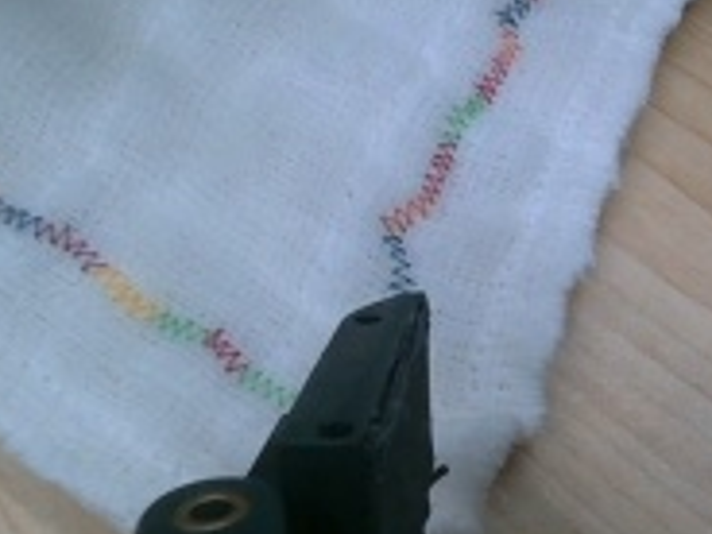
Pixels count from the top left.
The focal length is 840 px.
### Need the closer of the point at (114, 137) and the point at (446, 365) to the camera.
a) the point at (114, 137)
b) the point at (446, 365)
b)

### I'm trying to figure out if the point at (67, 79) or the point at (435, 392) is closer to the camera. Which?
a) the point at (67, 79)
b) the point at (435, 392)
b)

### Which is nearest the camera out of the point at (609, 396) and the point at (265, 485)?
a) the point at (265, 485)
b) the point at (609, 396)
a)

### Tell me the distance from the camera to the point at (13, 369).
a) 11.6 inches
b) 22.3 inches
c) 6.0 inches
c)

